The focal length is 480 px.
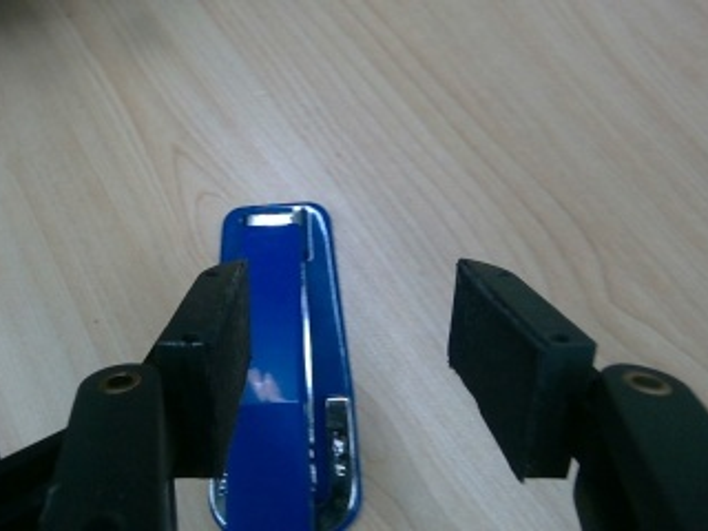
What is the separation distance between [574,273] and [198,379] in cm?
19.0

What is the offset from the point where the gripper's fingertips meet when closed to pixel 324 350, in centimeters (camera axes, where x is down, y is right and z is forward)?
(2.7, -1.1, 7.7)

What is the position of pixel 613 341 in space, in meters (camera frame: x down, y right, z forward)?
(0.032, 0.106, 0.208)

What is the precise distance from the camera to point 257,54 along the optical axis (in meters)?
0.252

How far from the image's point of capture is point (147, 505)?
0.046m

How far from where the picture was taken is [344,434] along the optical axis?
0.179m

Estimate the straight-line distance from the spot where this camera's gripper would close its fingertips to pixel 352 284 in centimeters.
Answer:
10.0

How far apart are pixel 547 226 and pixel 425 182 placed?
58 mm

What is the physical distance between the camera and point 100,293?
0.207m

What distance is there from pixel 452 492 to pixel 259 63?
0.727 ft

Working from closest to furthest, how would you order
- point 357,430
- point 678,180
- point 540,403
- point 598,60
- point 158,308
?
1. point 540,403
2. point 357,430
3. point 158,308
4. point 678,180
5. point 598,60

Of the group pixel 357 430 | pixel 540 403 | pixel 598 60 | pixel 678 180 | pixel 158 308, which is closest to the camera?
pixel 540 403

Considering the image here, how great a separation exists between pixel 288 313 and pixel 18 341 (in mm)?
128

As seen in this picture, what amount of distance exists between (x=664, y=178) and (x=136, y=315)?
249 millimetres

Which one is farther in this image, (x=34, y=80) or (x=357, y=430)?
(x=34, y=80)

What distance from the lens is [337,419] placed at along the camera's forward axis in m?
0.181

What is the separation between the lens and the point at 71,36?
9.97 inches

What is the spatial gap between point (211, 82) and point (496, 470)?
8.82 inches

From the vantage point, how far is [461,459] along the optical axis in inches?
7.50

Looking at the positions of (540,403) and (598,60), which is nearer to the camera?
(540,403)

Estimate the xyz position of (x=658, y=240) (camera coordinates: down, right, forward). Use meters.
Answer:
(-0.011, 0.133, 0.224)

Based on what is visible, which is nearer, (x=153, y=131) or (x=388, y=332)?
(x=388, y=332)

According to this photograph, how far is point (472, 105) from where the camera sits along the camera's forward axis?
0.245 metres

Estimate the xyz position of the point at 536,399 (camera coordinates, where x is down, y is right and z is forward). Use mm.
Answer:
(20, 26, 73)

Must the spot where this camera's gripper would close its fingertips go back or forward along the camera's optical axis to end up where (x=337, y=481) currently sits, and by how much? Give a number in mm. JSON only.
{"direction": "forward", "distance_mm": 59}

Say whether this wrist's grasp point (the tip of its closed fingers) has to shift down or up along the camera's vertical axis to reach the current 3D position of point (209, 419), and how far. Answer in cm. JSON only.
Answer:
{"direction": "down", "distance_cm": 1.7}

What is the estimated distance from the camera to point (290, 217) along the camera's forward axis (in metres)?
0.194
